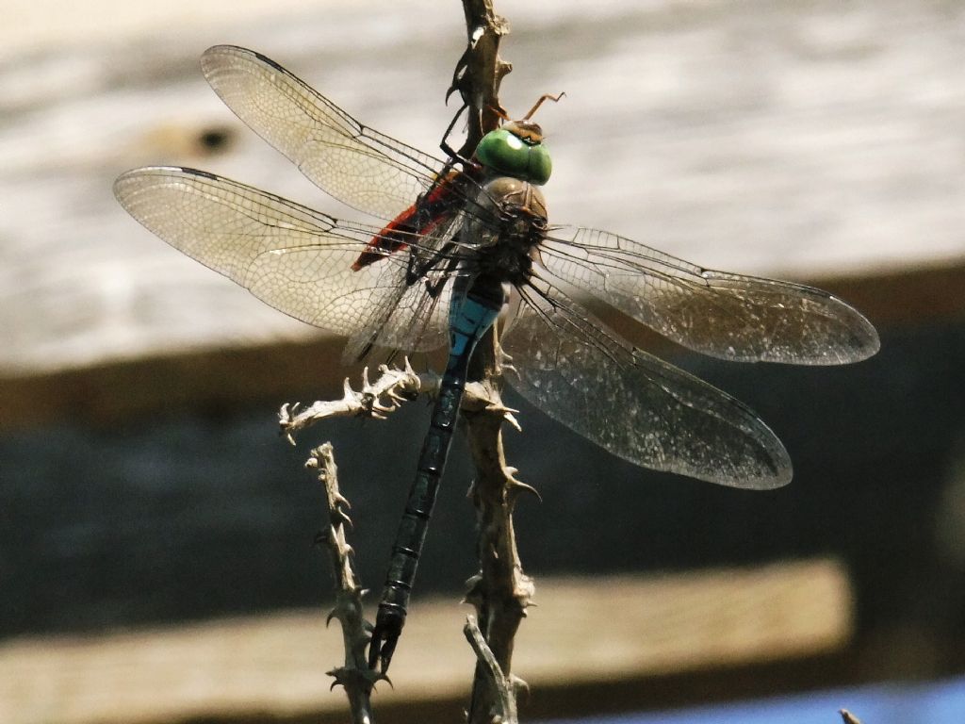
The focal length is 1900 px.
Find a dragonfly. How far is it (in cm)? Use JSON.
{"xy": [473, 277], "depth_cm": 21.9}
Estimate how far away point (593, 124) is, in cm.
24.9
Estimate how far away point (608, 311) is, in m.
0.228
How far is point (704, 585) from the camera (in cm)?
24.6
